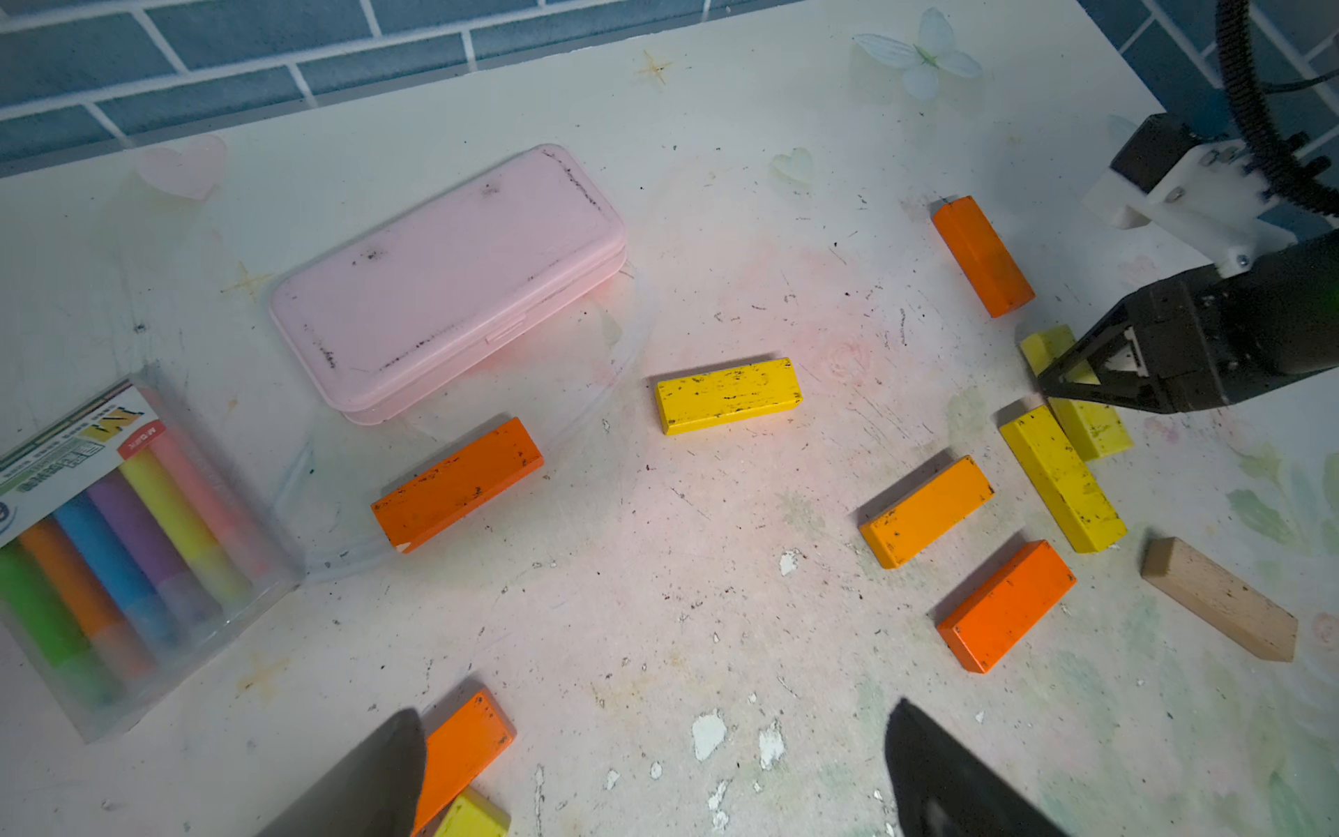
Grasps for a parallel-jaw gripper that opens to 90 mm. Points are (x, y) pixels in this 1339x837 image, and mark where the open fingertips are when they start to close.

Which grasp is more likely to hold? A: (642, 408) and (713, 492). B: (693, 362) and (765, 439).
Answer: B

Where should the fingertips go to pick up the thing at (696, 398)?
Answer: [[716, 361], [737, 440]]

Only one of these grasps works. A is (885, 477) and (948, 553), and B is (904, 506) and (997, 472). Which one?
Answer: A

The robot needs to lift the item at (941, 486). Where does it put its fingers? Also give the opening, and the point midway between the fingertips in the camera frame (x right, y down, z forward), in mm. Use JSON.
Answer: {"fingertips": [[898, 474], [946, 550]], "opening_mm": 51, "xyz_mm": [168, 40, 296]}

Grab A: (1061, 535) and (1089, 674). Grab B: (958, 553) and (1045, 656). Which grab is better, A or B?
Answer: B

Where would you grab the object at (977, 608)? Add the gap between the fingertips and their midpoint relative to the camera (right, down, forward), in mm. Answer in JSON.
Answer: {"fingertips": [[974, 565], [1029, 644]], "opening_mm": 52, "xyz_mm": [212, 91, 287]}

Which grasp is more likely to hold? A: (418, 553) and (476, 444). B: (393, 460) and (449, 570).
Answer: B

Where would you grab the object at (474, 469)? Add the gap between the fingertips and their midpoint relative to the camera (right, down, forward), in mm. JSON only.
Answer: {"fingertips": [[444, 446], [488, 526]], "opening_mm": 51, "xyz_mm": [-108, 22, 267]}

